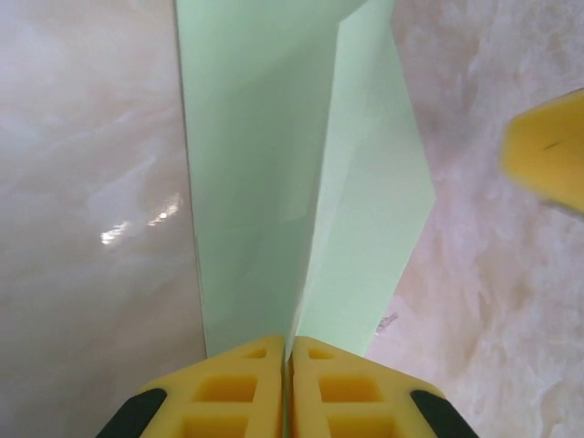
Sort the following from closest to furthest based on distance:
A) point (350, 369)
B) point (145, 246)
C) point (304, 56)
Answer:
point (350, 369), point (145, 246), point (304, 56)

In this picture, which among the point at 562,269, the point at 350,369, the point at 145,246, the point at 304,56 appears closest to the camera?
the point at 350,369

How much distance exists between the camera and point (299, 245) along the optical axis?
122 mm

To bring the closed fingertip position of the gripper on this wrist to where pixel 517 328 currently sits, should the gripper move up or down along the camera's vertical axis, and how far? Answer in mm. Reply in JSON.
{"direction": "down", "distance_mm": 27}

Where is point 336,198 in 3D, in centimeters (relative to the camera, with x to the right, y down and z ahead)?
(1.9, -0.9, 13.3)

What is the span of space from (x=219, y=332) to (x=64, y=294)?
0.133 ft

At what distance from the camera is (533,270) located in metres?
0.220

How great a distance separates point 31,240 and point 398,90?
0.145m

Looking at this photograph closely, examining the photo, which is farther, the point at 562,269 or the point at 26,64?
the point at 562,269

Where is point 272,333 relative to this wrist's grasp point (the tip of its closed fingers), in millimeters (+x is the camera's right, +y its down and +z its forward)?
(-5, 1, 18)

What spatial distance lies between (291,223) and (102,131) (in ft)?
0.202

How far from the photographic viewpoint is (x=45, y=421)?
7.7 centimetres

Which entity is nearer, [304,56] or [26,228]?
[26,228]

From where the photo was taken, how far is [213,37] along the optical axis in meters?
0.108

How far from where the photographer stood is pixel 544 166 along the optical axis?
0.286 ft

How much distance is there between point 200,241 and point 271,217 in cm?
2.6

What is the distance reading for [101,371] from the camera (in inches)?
3.31

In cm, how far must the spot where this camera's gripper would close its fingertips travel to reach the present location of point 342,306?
4.1

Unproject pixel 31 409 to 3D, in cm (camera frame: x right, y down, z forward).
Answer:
(-5.5, 4.0, 7.6)

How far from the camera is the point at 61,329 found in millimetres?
80

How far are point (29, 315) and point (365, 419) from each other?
72mm

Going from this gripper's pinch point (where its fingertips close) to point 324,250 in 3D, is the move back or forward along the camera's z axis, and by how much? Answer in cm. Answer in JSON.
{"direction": "forward", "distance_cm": 3.4}

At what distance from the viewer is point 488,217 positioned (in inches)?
7.59

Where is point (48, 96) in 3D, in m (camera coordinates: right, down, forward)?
(-0.055, -0.029, 0.082)

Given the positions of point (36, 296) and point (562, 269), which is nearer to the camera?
point (36, 296)

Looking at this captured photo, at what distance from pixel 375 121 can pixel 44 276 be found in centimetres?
12.6

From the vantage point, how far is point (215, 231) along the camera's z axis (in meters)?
0.103
